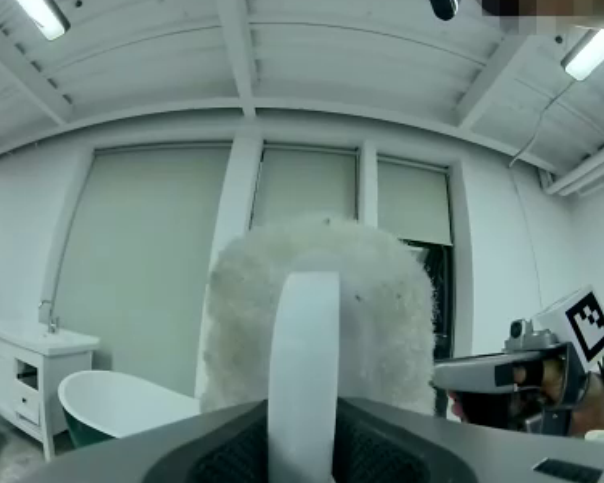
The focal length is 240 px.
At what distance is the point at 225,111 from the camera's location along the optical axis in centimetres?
194.1

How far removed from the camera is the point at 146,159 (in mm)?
2007

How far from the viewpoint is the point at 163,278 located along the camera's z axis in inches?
65.05

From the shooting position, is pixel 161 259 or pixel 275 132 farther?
pixel 275 132

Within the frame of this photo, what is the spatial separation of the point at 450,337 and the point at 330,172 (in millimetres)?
1655

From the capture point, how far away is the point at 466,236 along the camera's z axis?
5.640 feet

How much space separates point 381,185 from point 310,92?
92.5cm

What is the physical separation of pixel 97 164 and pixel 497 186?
377.1 cm

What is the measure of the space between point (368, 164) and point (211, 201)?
4.083 feet

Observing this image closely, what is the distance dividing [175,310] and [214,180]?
1.07m

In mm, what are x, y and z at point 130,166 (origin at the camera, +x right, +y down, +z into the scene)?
(-1576, -756, 1986)

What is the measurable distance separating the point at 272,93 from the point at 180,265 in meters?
1.48

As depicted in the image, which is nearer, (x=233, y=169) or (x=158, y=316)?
(x=158, y=316)

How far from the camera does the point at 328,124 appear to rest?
1.91m

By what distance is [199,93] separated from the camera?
1.77 meters

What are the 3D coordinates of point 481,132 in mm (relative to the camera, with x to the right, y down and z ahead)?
(1492, -972, 1753)

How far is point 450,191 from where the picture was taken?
6.570ft

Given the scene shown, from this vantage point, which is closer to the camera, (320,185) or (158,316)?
(158,316)

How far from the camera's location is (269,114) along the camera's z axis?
1.93 metres

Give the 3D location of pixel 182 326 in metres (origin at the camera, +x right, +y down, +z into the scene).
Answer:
(-0.859, 0.588, 1.542)

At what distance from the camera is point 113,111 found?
175.1 centimetres
